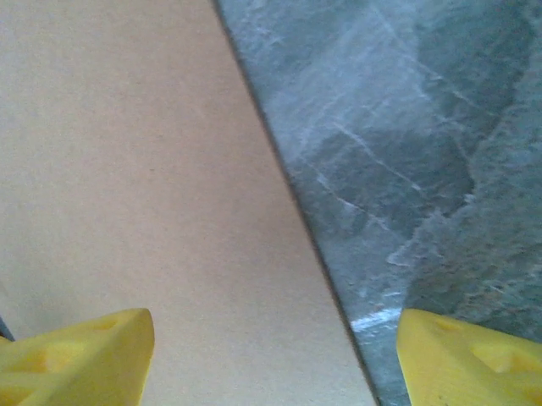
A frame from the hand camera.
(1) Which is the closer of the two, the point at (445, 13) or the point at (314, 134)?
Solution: the point at (445, 13)
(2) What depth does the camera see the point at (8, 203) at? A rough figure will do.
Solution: around 19 cm
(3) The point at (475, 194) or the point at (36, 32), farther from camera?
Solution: the point at (36, 32)
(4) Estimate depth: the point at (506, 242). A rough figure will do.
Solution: around 8 cm
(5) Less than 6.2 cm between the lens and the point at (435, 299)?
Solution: no
